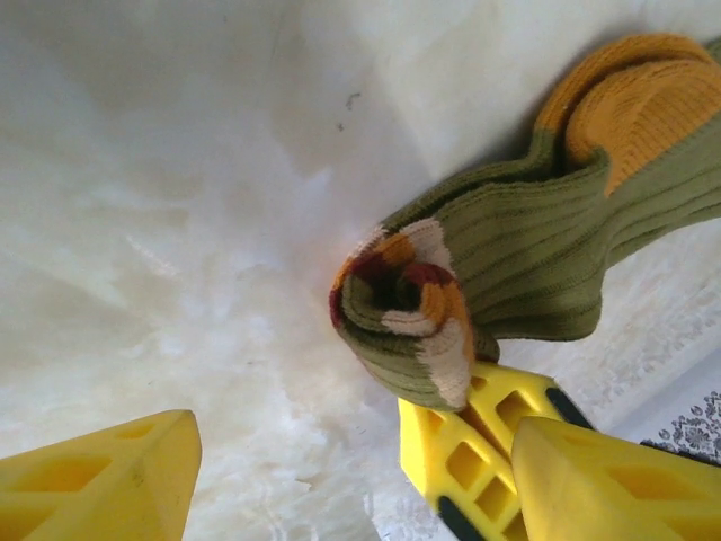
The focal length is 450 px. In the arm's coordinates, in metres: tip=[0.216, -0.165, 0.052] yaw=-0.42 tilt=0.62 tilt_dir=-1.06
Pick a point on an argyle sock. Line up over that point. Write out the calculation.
Argyle sock: pixel (501, 253)
Where the gripper would land: (279, 305)
Gap right in the image ≈ 0.066 m
Gap up in the image ≈ 0.000 m
Image right, in the arm's axes = (cos(yaw), sin(yaw)) = (cos(-0.42), sin(-0.42)) = (0.913, -0.408)
Image up, in the arm's axes = (-sin(yaw), cos(yaw)) = (0.408, 0.913)
Move = gap right · image right + gap up · image up = 0.066 · (0.913, -0.408) + 0.000 · (0.408, 0.913) = (0.060, -0.027) m
Goal = tip + move = (0.216, -0.165) + (0.060, -0.027) = (0.276, -0.192) m
Distance to move = √(0.060² + (-0.027)²) = 0.066 m
Lined up already (within 0.02 m)? 0.066 ≥ 0.02, so no
